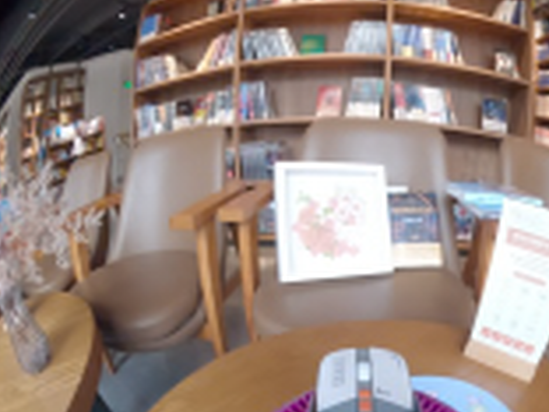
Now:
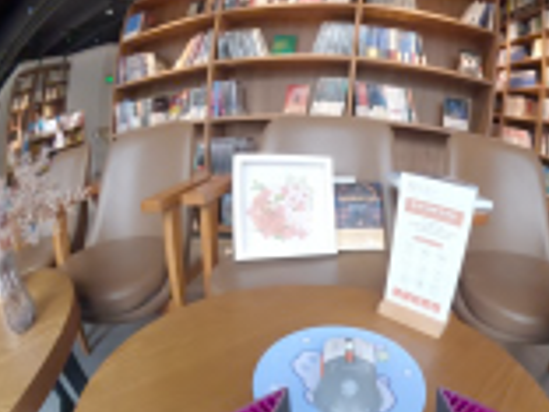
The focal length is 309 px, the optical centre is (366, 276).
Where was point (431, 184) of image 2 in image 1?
[537, 213]
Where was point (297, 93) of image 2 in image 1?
[329, 94]
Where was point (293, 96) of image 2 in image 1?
[326, 98]
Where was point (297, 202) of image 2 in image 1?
[347, 215]
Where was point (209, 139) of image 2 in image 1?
[238, 143]
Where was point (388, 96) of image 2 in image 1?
[426, 98]
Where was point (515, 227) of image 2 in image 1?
out of view
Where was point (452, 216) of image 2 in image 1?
out of view
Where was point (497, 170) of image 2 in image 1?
out of view
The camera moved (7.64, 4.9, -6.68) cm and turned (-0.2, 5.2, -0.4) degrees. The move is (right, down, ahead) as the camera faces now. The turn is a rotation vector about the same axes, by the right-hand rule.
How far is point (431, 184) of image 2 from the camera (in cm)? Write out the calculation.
Match in image 1: (537, 213)
Lens distortion: too large to triangulate
Depth ≈ 36.8 cm
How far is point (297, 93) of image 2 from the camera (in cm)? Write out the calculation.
Match in image 1: (329, 94)
Lens distortion: too large to triangulate
Depth ≈ 170.0 cm
